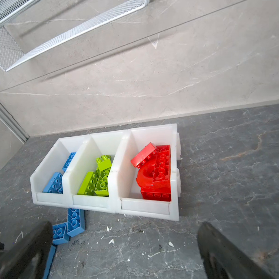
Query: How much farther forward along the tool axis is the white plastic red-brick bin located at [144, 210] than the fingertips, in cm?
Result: 13.7 centimeters.
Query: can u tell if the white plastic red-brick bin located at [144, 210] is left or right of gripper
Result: Right.
